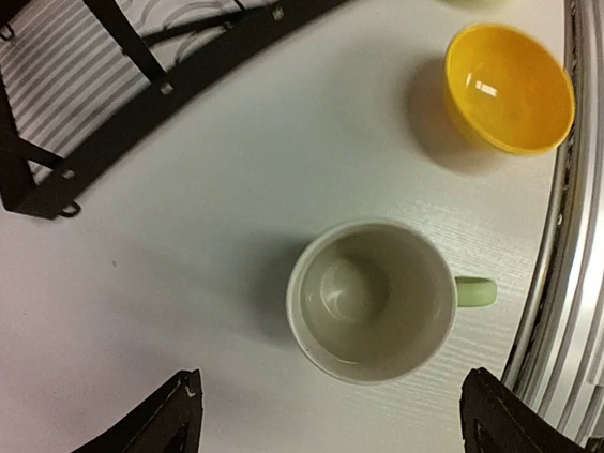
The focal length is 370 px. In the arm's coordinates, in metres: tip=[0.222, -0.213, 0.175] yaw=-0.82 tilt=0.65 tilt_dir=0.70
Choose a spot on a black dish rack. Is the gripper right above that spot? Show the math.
Black dish rack: pixel (68, 71)
Going straight down, the gripper lands at: (326, 347)
Error right in the image ≈ -0.249 m
Error up in the image ≈ 0.214 m
Image right, in the arm's axes = (cos(yaw), sin(yaw)) = (cos(-0.82), sin(-0.82)) = (0.682, -0.731)
Image up, in the arm's axes = (-sin(yaw), cos(yaw)) = (0.731, 0.682)
Move = error right · image right + error up · image up = -0.249 · (0.682, -0.731) + 0.214 · (0.731, 0.682) = (-0.013, 0.328) m
Target = tip + move = (0.222, -0.213) + (-0.013, 0.328) = (0.209, 0.115) m
Length of the move = √((-0.013)² + 0.328²) = 0.328 m
Lined up (within 0.02 m)? 0.328 ≥ 0.02, so no
